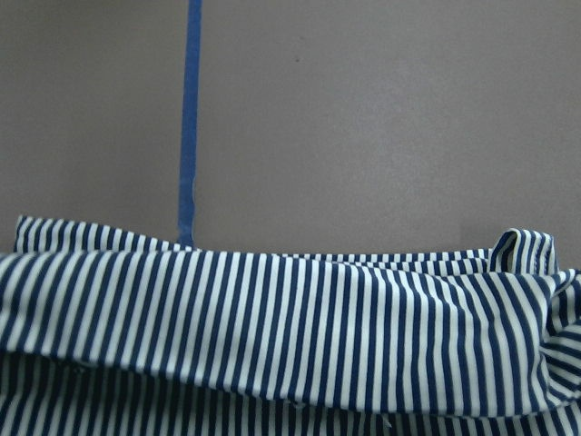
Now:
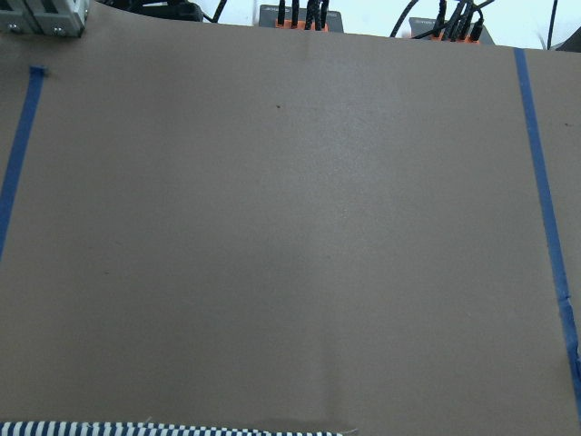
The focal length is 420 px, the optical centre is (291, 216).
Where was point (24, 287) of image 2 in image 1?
[225, 75]
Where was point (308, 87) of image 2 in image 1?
out of view
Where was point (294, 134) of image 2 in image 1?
out of view
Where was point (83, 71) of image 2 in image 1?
out of view
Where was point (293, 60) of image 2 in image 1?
out of view
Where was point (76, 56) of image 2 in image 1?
out of view
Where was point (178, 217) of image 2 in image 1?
[352, 16]
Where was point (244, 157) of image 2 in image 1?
out of view
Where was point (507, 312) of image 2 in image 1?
out of view
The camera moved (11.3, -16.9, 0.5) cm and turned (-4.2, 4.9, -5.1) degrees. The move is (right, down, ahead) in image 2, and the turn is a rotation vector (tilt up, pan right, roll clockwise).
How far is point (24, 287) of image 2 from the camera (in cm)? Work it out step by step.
Match in image 1: (225, 75)
Lens distortion: small
Without the rotation = (225, 75) rotated by (4.2, -4.9, 5.1) degrees = (200, 30)
Parallax in y = 30 - 287 = -257 px
Pixels from centre = 30 - 216 = -186 px
Depth = (focal length * move down - pixels from centre * move ahead) / parallax = (420 * (-16.9) - (-186) * 0.5) / (-257) = (-7098 - (-93)) / (-257) = -7005 / (-257) = 27.3 cm
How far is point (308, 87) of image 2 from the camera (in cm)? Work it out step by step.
Match in image 1: out of view, so can't triangulate
Depth by eye ~ 34.5 cm
